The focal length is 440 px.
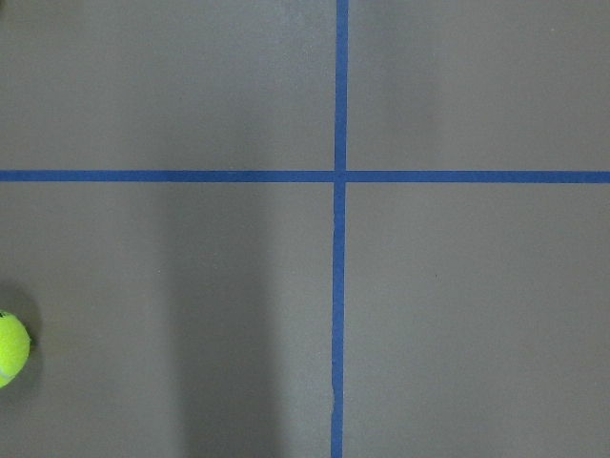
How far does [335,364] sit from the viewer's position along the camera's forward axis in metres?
0.386

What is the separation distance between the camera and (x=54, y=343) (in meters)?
0.393

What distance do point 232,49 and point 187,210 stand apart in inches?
5.71

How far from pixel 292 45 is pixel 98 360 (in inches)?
12.82

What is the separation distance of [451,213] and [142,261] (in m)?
0.273

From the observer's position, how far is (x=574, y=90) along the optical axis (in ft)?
1.220

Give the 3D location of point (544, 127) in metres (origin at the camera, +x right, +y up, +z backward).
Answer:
(0.204, 0.085, -0.374)

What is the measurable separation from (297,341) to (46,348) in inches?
8.89

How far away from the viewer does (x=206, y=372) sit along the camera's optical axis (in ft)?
1.280

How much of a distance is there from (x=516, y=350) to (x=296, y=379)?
0.631 ft

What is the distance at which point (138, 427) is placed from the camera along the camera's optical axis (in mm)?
393

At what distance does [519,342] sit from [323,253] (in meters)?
0.187

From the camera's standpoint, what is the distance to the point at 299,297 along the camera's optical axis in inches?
15.17

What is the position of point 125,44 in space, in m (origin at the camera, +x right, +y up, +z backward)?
(-0.157, 0.160, -0.384)

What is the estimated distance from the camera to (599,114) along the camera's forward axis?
1.220 feet

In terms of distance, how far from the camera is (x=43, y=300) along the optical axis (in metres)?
0.392

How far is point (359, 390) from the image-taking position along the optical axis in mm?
386

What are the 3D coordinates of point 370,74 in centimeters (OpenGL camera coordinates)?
(5.6, 13.1, -37.7)
